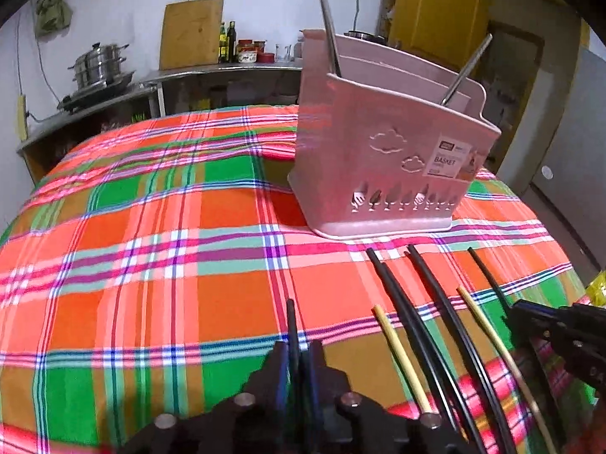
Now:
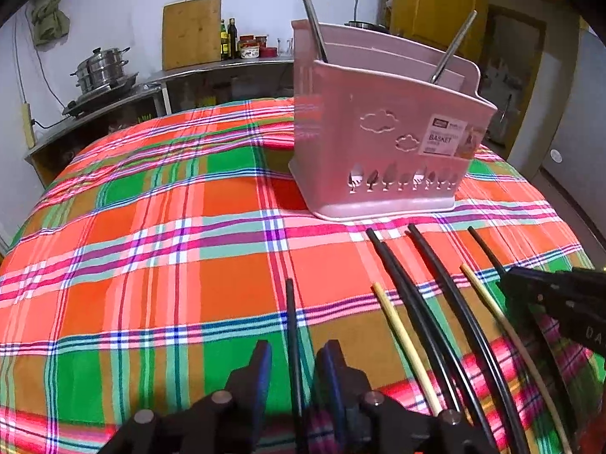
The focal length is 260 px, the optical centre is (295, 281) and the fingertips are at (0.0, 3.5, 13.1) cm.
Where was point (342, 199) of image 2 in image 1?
[344, 217]
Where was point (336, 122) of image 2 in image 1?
[343, 140]
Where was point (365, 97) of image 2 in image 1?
[375, 115]
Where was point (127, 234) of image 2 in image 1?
[120, 242]
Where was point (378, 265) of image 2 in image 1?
[378, 286]
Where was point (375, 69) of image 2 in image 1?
[388, 88]
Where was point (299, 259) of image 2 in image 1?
[300, 278]
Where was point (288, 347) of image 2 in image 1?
[290, 370]
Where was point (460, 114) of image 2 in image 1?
[466, 137]
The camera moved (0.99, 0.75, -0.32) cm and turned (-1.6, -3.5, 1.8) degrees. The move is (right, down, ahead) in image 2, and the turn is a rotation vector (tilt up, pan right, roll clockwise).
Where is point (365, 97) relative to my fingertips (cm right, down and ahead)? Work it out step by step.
In image 1: (375, 115)
Lens distortion: large, but it has little effect on this depth
With the camera's turn undone = (375, 115) rotated by (1.6, 3.5, -1.8) degrees = (389, 98)
Disparity in x = 389 - 365 = 24 px
Pixels from centre = 389 - 295 = 94 px
Depth = (focal length * move right - pixels from centre * move ahead) / disparity = (260 * 0.99 - 94 * (-0.32)) / 24 = (257.4 - (-30.08)) / 24 = 287.48 / 24 = 12.0 cm
Right of the camera ~ 4.1 cm
Down from the camera ~ -10.9 cm
Offset = (right, down, depth) - fingertips = (4.1, -10.9, 12.0) - (0.0, 3.5, 13.1) = (4.1, -14.4, -1.1) cm
Between the fingers? no
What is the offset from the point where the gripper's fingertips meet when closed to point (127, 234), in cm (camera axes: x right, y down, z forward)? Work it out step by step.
In image 1: (120, 242)
Lens distortion: large, but it has little effect on this depth
With the camera's turn undone = (120, 242) rotated by (1.6, 3.5, -1.8) degrees = (140, 241)
Disparity in x = 140 - 127 = 13 px
Pixels from centre = 140 - 295 = -155 px
Depth = (focal length * move right - pixels from centre * move ahead) / disparity = (260 * 0.99 - (-155) * (-0.32)) / 13 = (257.4 - 49.6) / 13 = 207.8 / 13 = 16.0 cm
Right of the camera ~ -12.4 cm
Down from the camera ~ -3.5 cm
Offset = (right, down, depth) - fingertips = (-12.4, -3.5, 16.0) - (0.0, 3.5, 13.1) = (-12.4, -7.0, 2.9) cm
Between the fingers? no
